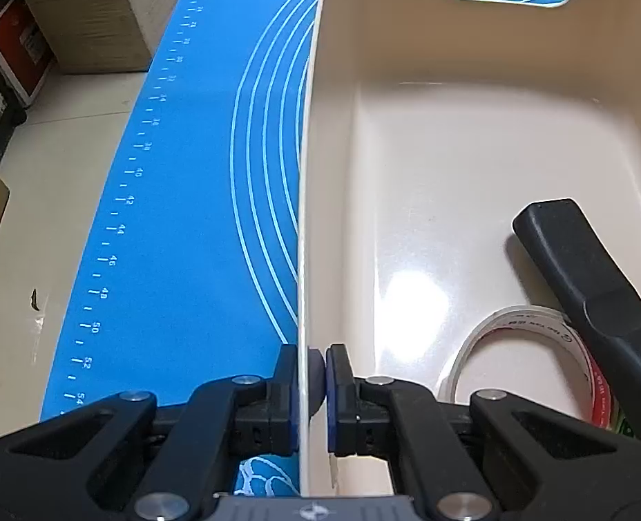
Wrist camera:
shallower of the spot at (555, 133) and the spot at (289, 21)	the spot at (555, 133)
the spot at (199, 15) distance from lens	35.1 centimetres
camera depth of the spot at (541, 197)	26.3 centimetres
distance from camera to the spot at (199, 215)	27.4 centimetres
the spot at (409, 354) distance from lens	23.1 centimetres
